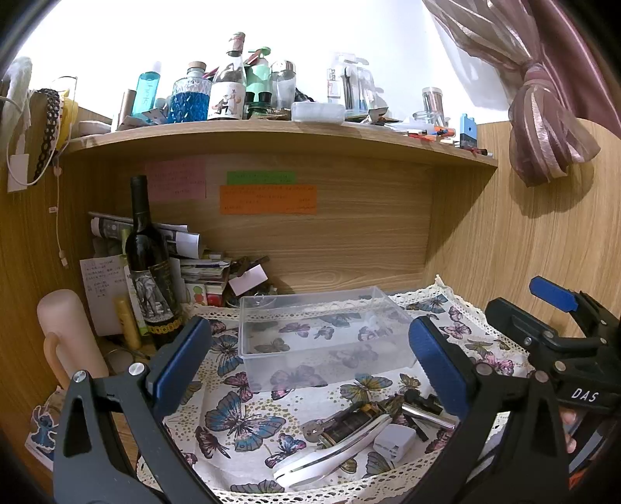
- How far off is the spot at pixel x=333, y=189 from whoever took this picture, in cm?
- 51.3 cm
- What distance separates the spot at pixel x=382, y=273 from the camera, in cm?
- 60.0 cm
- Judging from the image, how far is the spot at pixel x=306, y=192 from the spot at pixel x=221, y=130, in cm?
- 27.7 cm
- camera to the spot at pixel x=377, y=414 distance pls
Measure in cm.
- 23.2 cm
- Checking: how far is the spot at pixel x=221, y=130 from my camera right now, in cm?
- 24.2 cm
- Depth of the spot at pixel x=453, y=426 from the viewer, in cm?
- 19.8 cm
